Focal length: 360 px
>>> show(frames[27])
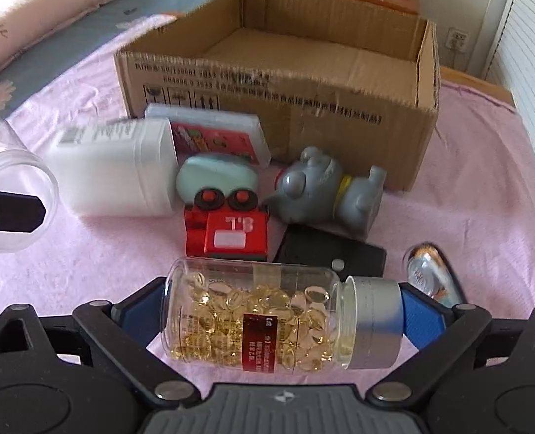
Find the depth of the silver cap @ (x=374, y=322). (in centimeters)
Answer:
11.8
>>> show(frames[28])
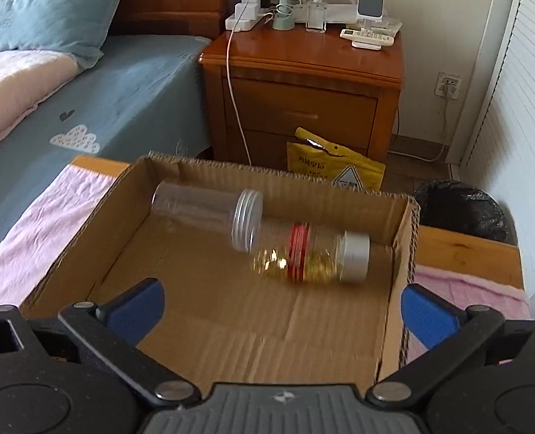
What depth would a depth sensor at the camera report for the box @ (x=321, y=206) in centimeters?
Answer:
31.3
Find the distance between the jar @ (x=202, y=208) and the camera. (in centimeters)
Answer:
31.2
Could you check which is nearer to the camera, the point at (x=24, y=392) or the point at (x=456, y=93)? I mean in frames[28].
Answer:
point at (x=24, y=392)
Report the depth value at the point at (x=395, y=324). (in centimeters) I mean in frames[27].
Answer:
11.7
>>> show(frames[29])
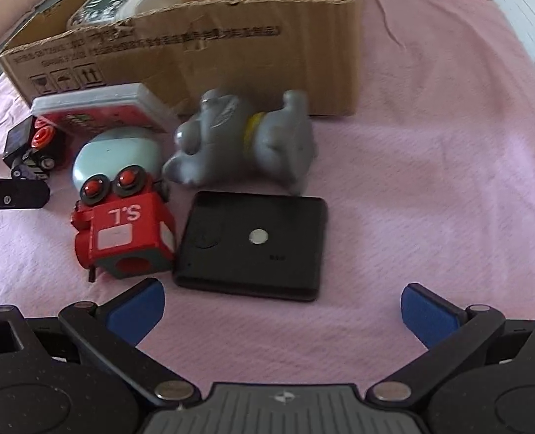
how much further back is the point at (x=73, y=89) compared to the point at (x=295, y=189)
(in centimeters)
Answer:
3.7
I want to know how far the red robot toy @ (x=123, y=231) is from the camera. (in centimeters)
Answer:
16.0
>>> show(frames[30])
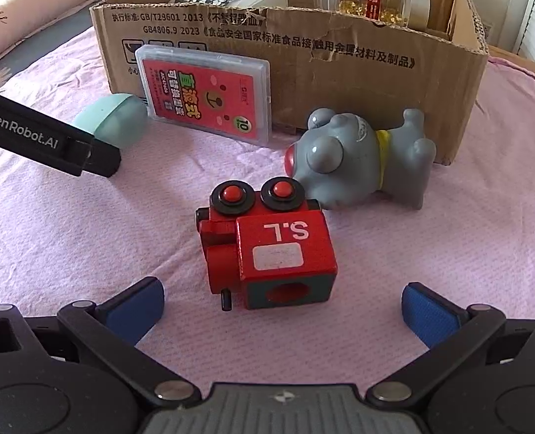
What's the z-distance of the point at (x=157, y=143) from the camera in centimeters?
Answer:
22.6
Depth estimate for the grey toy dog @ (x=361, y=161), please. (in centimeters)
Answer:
16.4
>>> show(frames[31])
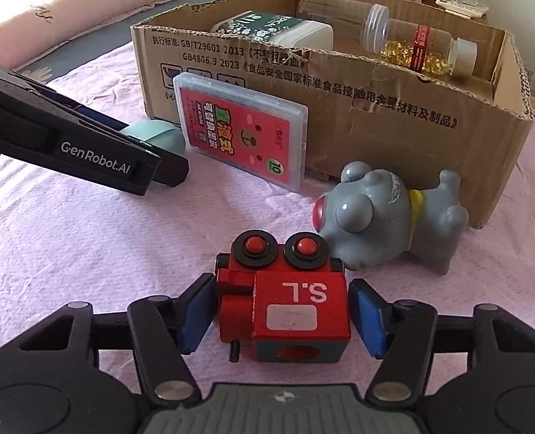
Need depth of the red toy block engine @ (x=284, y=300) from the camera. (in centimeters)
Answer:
12.3
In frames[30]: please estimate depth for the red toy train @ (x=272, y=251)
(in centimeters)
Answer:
13.8
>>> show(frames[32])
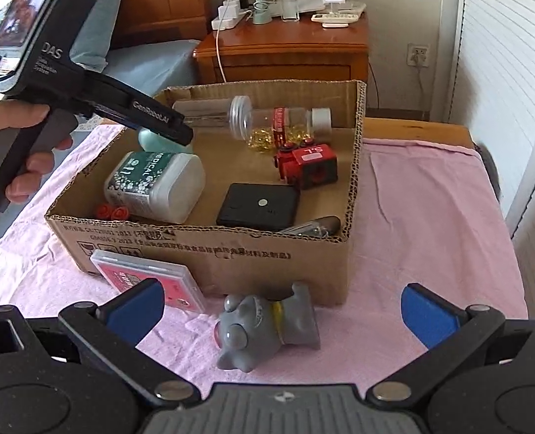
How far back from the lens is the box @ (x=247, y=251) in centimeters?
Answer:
24.2
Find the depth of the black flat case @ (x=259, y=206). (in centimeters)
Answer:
32.7
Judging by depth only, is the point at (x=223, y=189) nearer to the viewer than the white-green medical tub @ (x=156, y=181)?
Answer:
no
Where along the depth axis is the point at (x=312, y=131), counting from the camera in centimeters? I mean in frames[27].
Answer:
25.6
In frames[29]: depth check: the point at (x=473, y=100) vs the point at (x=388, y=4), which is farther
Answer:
point at (x=388, y=4)
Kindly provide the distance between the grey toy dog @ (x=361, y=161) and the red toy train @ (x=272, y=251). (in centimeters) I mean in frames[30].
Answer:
6.1
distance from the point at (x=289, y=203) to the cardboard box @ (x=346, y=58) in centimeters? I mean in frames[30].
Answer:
8.5
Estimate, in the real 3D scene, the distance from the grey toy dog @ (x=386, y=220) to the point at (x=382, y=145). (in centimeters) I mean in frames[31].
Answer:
4.8
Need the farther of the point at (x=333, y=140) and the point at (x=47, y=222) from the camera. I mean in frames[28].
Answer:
point at (x=333, y=140)
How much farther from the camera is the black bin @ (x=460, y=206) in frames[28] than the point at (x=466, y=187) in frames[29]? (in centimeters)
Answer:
63.6
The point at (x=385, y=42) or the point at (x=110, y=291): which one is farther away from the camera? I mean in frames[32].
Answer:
point at (x=385, y=42)
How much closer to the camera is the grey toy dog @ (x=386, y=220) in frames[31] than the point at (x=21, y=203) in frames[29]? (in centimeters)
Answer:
3.6
